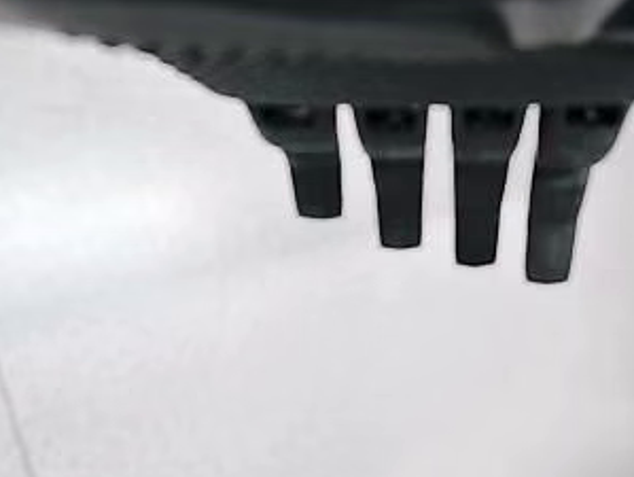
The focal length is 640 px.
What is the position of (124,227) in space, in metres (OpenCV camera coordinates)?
(-0.184, -0.009, 0.685)

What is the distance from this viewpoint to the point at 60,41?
0.676m

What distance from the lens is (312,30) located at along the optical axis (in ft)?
0.218

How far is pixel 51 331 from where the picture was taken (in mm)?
617

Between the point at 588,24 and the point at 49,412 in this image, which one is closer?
the point at 588,24

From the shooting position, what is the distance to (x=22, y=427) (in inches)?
23.00

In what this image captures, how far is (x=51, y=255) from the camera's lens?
0.631 m

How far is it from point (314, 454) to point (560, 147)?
0.752m

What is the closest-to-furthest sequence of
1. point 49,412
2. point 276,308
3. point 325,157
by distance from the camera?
1. point 325,157
2. point 49,412
3. point 276,308

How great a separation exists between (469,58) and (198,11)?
1.11 inches

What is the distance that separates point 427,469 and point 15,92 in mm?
704

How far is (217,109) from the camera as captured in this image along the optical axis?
793 millimetres

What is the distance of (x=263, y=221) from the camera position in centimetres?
81.2

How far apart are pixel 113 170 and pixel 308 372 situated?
32.2 centimetres

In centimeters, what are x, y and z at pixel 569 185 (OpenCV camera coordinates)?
(4.7, -1.0, 11.6)

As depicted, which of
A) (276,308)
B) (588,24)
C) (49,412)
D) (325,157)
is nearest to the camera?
(588,24)

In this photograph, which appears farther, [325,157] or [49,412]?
[49,412]

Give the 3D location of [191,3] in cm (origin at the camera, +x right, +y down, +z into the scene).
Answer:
(-1.1, -2.1, 6.4)

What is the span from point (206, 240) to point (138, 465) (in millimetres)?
246

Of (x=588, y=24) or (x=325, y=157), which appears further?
(x=325, y=157)

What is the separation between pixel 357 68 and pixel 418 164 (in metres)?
0.044

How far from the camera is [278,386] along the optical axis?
780 millimetres

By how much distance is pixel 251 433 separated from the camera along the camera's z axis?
2.437ft
